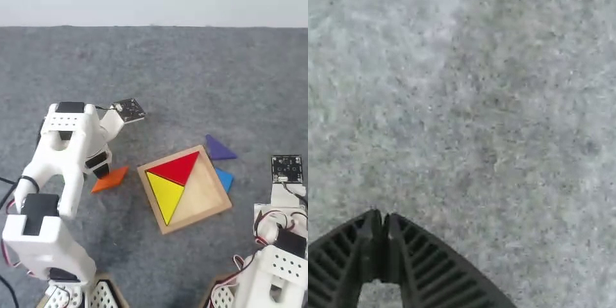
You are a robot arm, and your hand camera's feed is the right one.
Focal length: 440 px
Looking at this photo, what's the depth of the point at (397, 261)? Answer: Depth: 4 inches.
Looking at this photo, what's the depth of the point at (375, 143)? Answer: Depth: 6 inches.
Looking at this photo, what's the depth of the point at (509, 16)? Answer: Depth: 6 inches.
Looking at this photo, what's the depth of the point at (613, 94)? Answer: Depth: 7 inches.
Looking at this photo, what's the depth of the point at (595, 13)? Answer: Depth: 7 inches.
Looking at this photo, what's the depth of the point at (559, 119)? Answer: Depth: 6 inches.
